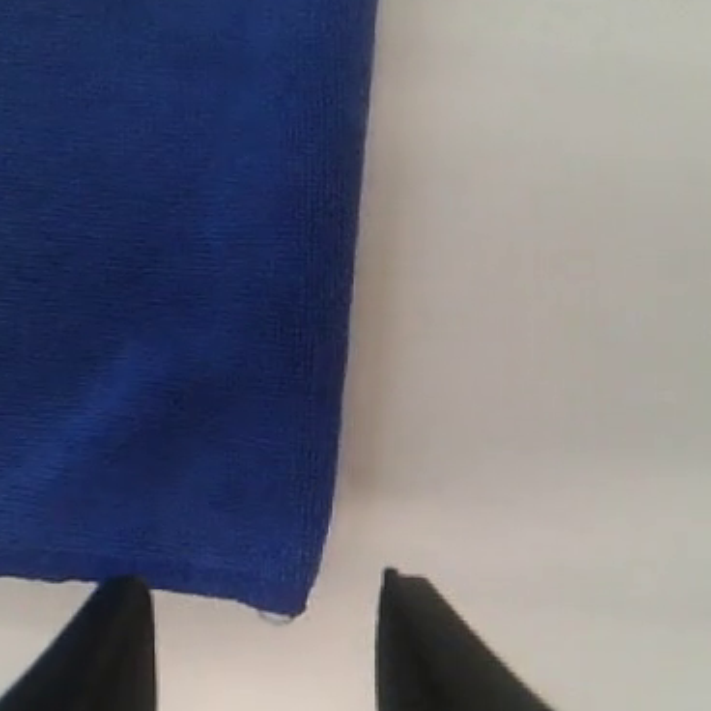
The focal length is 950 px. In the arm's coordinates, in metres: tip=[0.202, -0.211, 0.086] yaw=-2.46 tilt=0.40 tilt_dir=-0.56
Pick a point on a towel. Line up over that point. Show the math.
Towel: pixel (6, 263)
Going straight down, the gripper lands at: (302, 569)
Offset right in the image ≈ -0.061 m
Offset up in the image ≈ 0.058 m
Image right, in the arm's axes = (cos(yaw), sin(yaw)) = (cos(-2.46), sin(-2.46)) = (-0.777, -0.630)
Image up, in the arm's axes = (-sin(yaw), cos(yaw)) = (0.630, -0.777)
Move = offset right × image right + offset up × image up = -0.061 × (-0.777, -0.630) + 0.058 × (0.630, -0.777) = (0.084, -0.007) m
Target = tip + move = (0.202, -0.211) + (0.084, -0.007) = (0.286, -0.218) m
Length of the move = √(0.084² + (-0.007)²) = 0.084 m
Lined up to begin with (within 0.02 m)? 0.084 ≥ 0.02, so no
